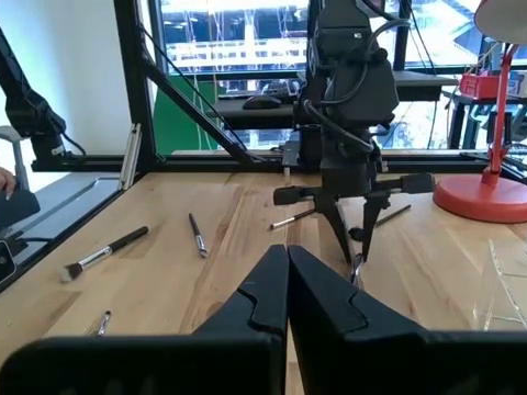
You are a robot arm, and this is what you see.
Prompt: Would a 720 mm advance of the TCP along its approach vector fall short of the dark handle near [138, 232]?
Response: no

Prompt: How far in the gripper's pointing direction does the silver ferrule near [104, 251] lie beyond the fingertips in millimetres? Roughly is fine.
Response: approximately 308 mm

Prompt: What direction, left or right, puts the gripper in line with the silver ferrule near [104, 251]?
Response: left

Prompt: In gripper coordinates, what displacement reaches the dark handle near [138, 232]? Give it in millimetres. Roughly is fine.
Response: left: 180 mm; down: 168 mm; forward: 360 mm

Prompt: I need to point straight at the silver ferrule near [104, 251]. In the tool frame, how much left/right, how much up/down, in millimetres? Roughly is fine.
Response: left: 208 mm; down: 171 mm

